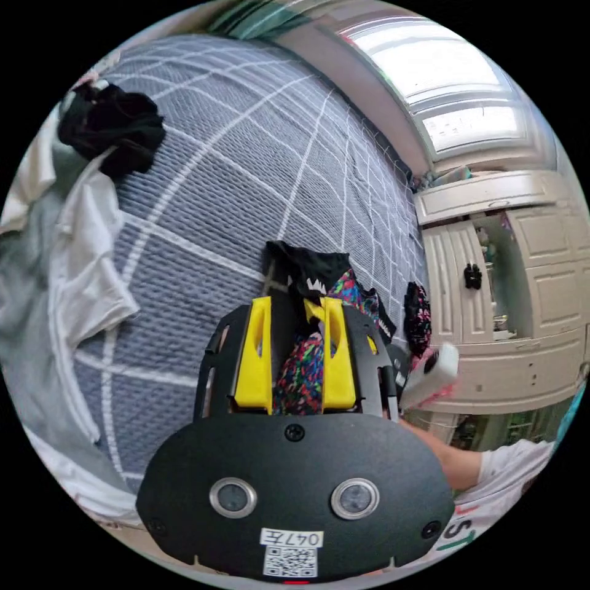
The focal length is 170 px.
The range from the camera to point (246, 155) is 21.6 centimeters.
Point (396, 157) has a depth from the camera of 103.8 centimeters.
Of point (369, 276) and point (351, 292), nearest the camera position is point (351, 292).
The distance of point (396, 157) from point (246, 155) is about 160.0 centimeters.
